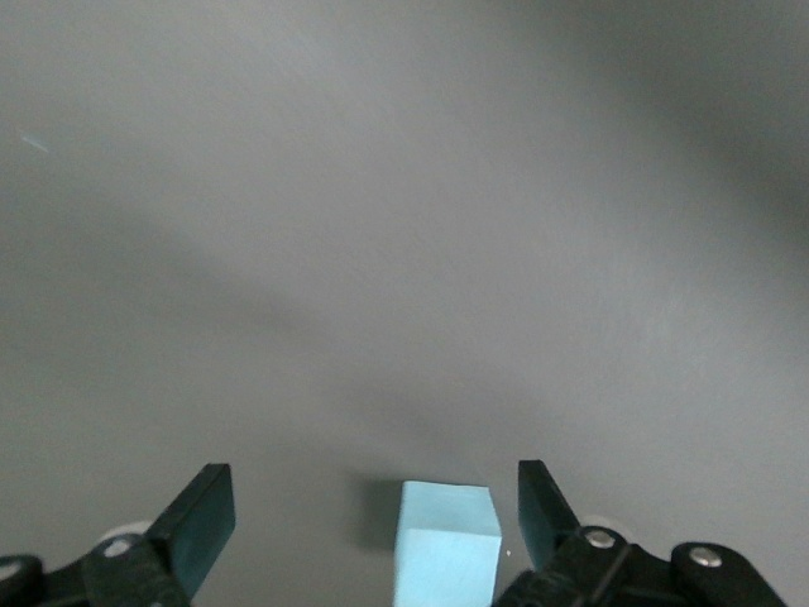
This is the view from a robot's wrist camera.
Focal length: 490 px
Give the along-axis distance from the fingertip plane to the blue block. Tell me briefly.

Approximately 4.6 inches.

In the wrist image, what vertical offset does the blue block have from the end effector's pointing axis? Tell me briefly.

About 3.5 inches down.

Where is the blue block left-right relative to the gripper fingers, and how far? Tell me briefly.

Looks like 1.2 inches to the right.

